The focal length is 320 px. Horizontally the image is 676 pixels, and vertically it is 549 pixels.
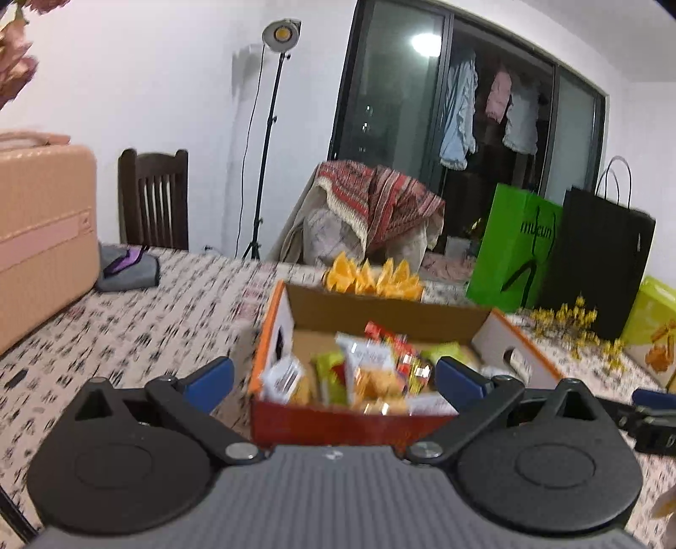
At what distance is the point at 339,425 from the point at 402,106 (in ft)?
7.02

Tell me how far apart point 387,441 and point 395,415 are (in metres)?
0.04

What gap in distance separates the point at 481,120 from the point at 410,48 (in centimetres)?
112.8

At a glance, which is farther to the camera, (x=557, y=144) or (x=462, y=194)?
(x=462, y=194)

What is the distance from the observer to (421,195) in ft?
3.97

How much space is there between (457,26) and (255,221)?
2.10 m

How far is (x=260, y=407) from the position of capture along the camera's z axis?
0.21 m

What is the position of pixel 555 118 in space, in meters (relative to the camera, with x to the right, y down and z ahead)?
(1.786, -1.318, 1.848)

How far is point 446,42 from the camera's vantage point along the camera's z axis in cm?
164.2

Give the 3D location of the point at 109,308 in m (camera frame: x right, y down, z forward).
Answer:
(-0.339, 0.041, 0.384)

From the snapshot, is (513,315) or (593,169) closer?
(513,315)

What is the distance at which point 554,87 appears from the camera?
1753 millimetres

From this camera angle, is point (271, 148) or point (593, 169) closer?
point (271, 148)

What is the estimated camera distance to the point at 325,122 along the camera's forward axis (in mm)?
1759

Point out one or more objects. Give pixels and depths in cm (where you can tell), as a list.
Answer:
- dark wooden chair (154, 199): 86.9 cm
- snack packets (372, 372): 26.6 cm
- cardboard box (351, 427): 22.0 cm
- pink suitcase (42, 228)

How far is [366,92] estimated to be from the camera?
5.926ft

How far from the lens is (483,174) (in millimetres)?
2784

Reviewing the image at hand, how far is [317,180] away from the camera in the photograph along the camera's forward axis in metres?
1.20
